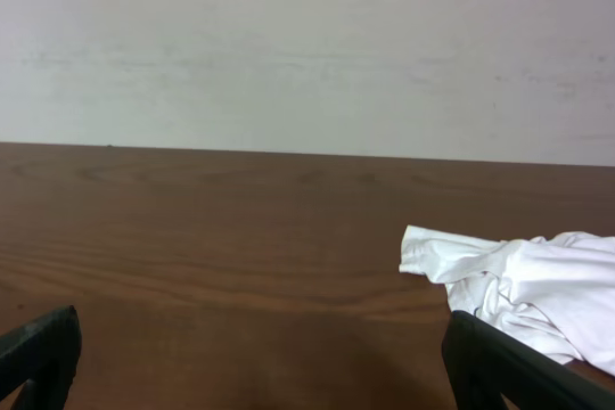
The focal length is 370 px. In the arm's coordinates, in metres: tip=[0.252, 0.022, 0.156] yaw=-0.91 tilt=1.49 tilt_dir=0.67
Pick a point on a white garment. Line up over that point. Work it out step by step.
White garment: at (544, 288)
Spot straight below the gripper: below the image
Offset right in the image ≈ 0.223 m
Offset up in the image ≈ 0.163 m
Image right, in the arm's axes = (cos(yaw), sin(yaw)) = (cos(-0.91), sin(-0.91)) = (0.614, -0.790)
Image up, in the arm's axes = (-sin(yaw), cos(yaw)) = (0.790, 0.614)
Move = offset right × image right + offset up × image up = 0.223 × (0.614, -0.790) + 0.163 × (0.790, 0.614) = (0.266, -0.076) m
Goal = tip + move = (0.252, 0.022) + (0.266, -0.076) = (0.518, -0.054) m
Length of the move = √(0.266² + (-0.076)²) = 0.277 m
Lined up already (within 0.02 m)? 0.277 ≥ 0.02, so no
